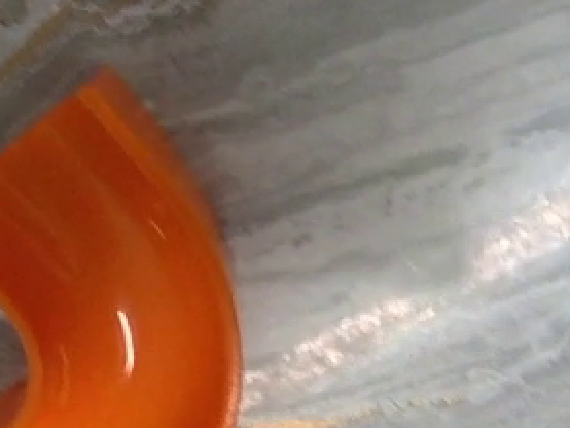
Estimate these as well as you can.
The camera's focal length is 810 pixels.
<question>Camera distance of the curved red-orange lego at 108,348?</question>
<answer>11.9cm.</answer>
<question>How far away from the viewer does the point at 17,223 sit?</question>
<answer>11.2cm.</answer>
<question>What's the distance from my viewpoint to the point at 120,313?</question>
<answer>11.7cm.</answer>
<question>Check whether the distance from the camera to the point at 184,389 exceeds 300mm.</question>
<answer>No.</answer>
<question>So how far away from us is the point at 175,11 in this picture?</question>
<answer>11.8cm.</answer>
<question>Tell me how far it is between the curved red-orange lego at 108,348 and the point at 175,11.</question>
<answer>5.1cm.</answer>
